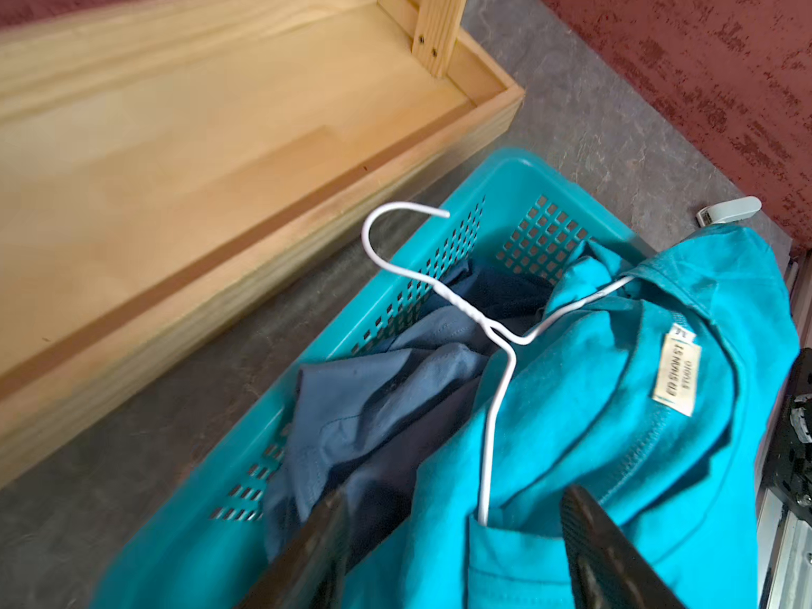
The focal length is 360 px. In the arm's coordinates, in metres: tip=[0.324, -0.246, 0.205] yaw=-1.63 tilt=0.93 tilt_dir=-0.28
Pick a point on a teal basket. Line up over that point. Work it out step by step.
Teal basket: at (187, 567)
Spot straight below the gripper: (411, 494)
Gap right in the picture: about -0.091 m
Gap up in the picture: about -0.026 m
Picture right, in the arm's axes = (cos(yaw), sin(yaw)) = (cos(-1.63), sin(-1.63)) = (-0.059, -0.998)
Picture up, in the arm's axes = (-sin(yaw), cos(yaw)) = (0.998, -0.059)
Move = gap right * picture right + gap up * picture up = -0.091 * (-0.059, -0.998) + (-0.026) * (0.998, -0.059) = (-0.021, 0.092) m
New position = tip + move = (0.324, -0.246) + (-0.021, 0.092) = (0.303, -0.154) m
Length of the move = sqrt((-0.021)^2 + 0.092^2) = 0.094 m
Lined up already (within 0.02 m)? 0.094 >= 0.02, so no
